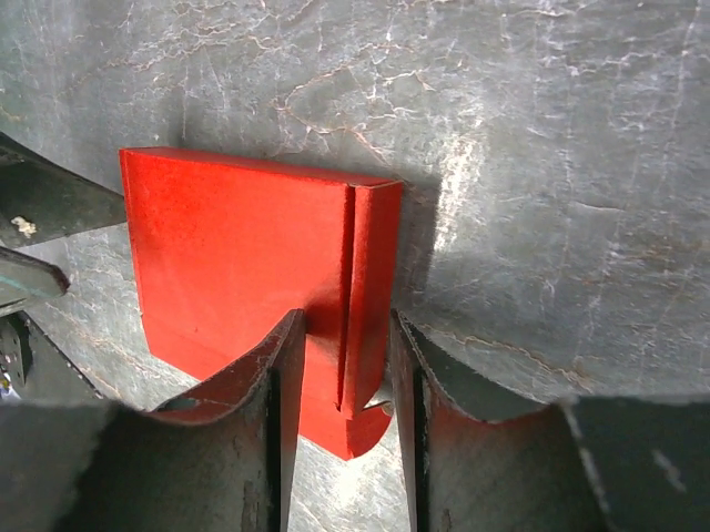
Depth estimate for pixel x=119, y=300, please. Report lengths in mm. 282 millimeters
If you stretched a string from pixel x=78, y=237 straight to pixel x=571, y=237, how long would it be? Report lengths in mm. 306 millimeters
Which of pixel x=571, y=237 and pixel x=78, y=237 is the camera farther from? Pixel x=78, y=237
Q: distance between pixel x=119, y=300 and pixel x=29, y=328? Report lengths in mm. 190 millimeters
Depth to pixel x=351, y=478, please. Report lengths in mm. 193 millimeters
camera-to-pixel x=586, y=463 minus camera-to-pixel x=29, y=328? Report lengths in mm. -361 millimeters
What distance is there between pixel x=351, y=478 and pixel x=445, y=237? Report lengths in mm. 121 millimeters
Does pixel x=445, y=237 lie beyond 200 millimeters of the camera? No
